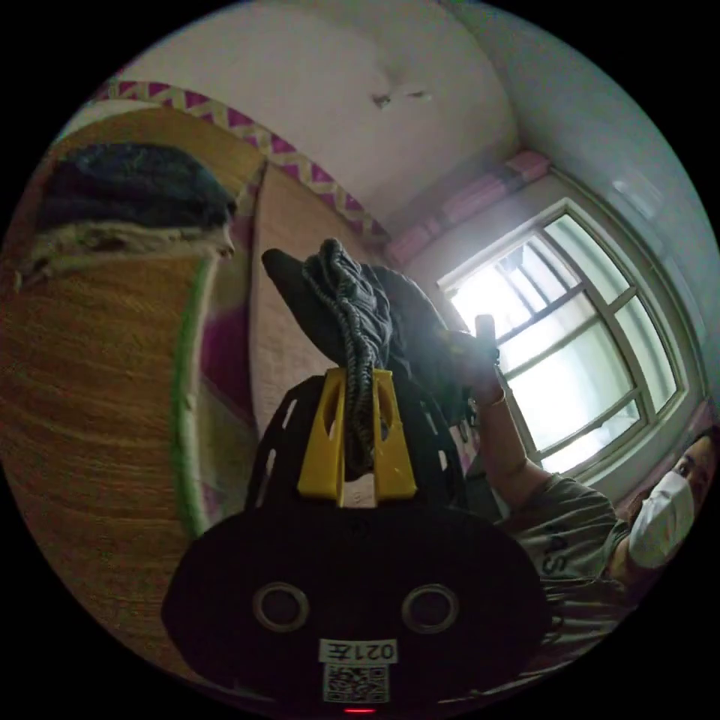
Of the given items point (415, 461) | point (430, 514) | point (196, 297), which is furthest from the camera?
point (196, 297)

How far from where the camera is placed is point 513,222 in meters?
1.332

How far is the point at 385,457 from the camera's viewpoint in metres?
0.072

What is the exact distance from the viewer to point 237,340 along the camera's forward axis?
12.27 inches

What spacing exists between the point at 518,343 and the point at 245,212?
1953 millimetres

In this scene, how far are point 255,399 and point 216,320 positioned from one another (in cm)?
14.9

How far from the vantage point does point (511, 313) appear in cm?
160.3

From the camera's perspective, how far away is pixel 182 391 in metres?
0.197

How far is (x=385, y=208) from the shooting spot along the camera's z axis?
1.663m

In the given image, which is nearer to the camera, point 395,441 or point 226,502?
point 395,441

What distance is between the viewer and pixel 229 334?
0.305m

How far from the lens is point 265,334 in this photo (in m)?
0.356

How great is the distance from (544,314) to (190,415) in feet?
6.855

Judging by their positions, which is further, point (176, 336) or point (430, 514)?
point (176, 336)

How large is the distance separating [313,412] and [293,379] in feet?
0.957

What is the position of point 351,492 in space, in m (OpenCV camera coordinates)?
(-0.024, 0.212, 0.323)

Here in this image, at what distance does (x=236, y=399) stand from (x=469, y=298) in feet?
6.599

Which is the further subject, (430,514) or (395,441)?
(395,441)

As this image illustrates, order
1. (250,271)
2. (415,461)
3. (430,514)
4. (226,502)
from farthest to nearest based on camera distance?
(250,271) → (226,502) → (415,461) → (430,514)

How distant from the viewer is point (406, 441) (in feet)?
0.255

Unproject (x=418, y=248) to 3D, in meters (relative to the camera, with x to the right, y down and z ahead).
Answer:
(0.507, -1.134, 1.811)

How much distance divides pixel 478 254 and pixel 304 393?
203.4 cm

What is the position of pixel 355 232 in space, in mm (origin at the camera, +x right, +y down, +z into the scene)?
(-86, -1134, 1583)
